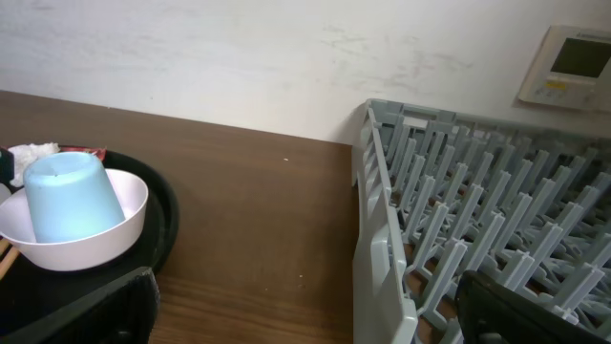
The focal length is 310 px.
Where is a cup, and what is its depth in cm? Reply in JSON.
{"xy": [73, 202], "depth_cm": 26.4}
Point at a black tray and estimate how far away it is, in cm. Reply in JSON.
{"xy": [39, 290], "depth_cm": 26.5}
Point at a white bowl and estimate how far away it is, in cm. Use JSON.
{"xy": [77, 254], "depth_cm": 27.1}
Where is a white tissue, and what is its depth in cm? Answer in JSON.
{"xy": [31, 152], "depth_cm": 38.2}
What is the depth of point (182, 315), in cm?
26.4
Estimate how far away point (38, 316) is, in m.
0.247
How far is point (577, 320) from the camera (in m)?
0.298
